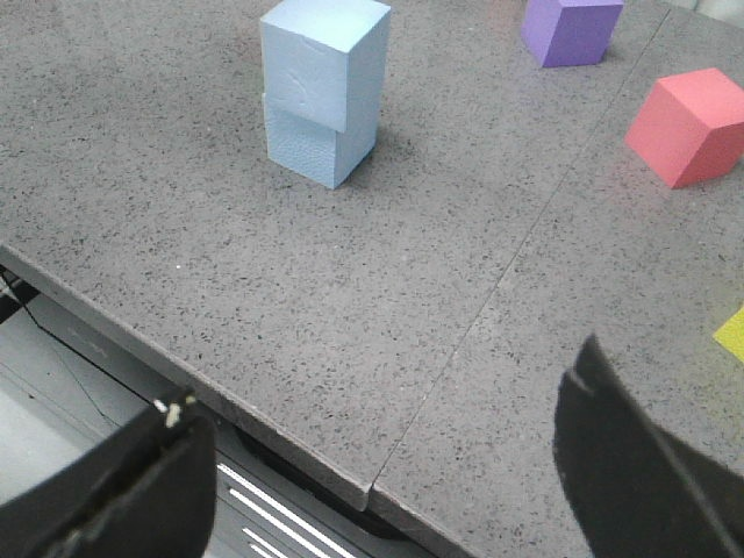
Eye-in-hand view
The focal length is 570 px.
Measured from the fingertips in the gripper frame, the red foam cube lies 23 cm right, 1 cm up and 34 cm forward.
